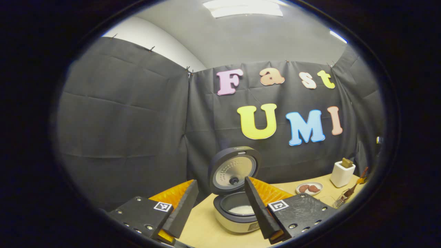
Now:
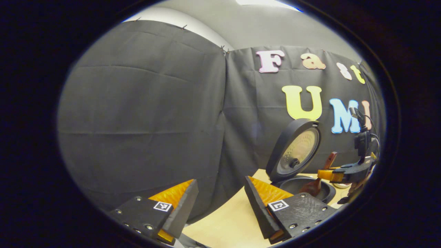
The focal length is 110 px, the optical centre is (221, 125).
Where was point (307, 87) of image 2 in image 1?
[262, 106]
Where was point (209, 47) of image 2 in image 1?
[174, 70]
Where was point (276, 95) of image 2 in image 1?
[232, 116]
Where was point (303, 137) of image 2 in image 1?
[234, 161]
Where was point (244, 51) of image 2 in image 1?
[206, 72]
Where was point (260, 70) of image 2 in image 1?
[218, 93]
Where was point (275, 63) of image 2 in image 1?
[232, 84]
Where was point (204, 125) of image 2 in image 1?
[167, 149]
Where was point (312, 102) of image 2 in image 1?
[266, 120]
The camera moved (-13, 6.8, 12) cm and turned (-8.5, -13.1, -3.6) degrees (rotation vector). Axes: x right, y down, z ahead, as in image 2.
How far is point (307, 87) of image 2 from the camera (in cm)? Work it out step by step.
Match in image 1: (262, 106)
Lens distortion: too large to triangulate
Depth ~ 63.9 cm
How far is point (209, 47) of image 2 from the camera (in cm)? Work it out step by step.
Match in image 1: (174, 70)
Lens distortion: too large to triangulate
Depth ~ 89.9 cm
